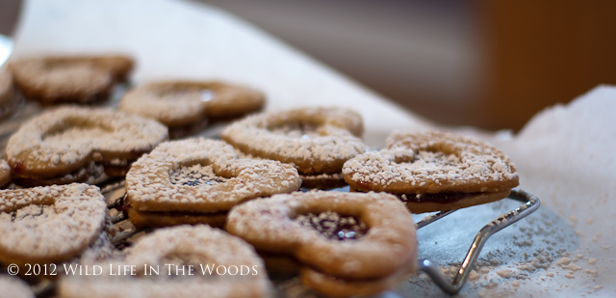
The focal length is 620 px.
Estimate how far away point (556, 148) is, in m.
0.289
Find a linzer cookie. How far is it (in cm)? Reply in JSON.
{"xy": [199, 183], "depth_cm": 22.7}
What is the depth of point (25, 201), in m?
0.209
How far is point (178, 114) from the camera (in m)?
0.300
